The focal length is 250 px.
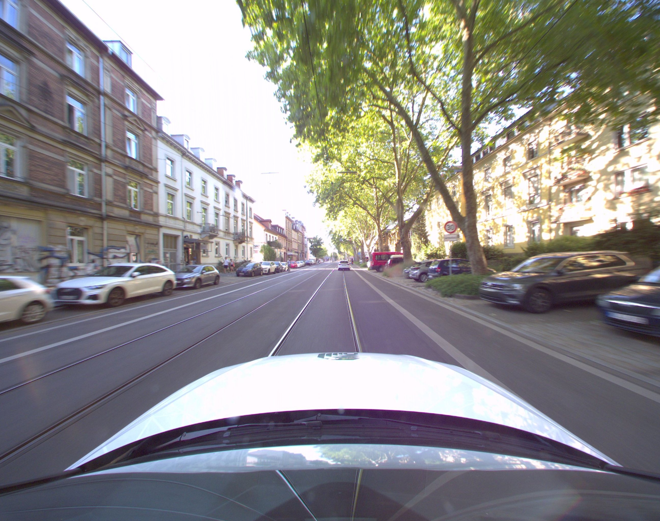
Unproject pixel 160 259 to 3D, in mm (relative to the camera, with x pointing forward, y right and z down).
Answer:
(20592, -14567, 54)

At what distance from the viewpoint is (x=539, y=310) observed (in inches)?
274

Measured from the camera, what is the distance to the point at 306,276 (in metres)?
22.8

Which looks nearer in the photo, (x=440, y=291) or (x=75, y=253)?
(x=440, y=291)

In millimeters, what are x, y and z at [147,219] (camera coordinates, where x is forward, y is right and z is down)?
(19270, -14625, -3013)

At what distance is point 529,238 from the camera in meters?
22.0

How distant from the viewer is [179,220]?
76.4 feet

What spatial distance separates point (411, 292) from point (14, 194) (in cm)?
1894

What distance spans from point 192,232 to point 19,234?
13898 mm

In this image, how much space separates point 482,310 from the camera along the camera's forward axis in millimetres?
7608

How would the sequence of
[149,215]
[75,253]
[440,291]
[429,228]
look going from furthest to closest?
[429,228]
[149,215]
[75,253]
[440,291]

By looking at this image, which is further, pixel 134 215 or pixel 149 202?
pixel 149 202

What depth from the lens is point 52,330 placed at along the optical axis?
6.31 metres

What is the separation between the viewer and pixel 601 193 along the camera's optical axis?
1602 centimetres

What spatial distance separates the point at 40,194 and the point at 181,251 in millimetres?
11270

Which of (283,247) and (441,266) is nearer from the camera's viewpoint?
(441,266)

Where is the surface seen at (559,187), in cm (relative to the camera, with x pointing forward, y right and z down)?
(1902, 1728, -542)

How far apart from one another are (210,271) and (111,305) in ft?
25.4

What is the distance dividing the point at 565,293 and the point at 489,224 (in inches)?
942

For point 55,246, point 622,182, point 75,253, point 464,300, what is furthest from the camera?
point 75,253

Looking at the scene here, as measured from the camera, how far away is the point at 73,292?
341 inches

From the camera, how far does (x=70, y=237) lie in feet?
46.4

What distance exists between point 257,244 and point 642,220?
4951cm
